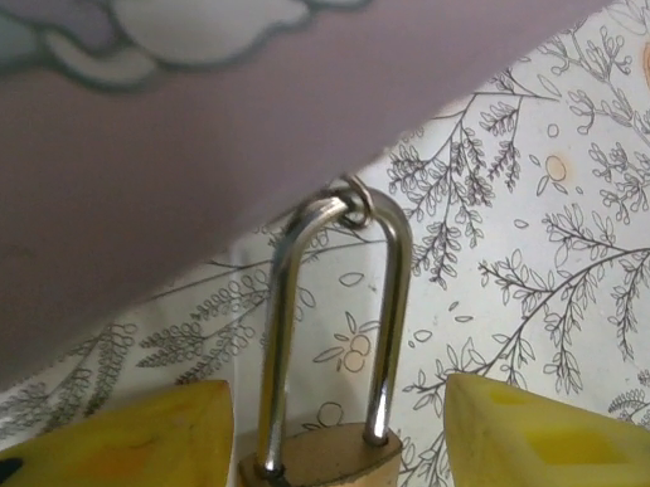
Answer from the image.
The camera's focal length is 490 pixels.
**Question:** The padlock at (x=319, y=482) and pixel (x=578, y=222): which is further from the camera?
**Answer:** In terms of distance to the camera, between the padlock at (x=319, y=482) and pixel (x=578, y=222) the larger belongs to pixel (x=578, y=222).

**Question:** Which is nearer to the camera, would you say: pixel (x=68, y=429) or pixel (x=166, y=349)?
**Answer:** Weighing pixel (x=68, y=429) against pixel (x=166, y=349) for camera distance, the nearer is pixel (x=68, y=429).

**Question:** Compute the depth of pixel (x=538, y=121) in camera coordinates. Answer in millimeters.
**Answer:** Looking through the camera, pixel (x=538, y=121) is about 160 mm away.

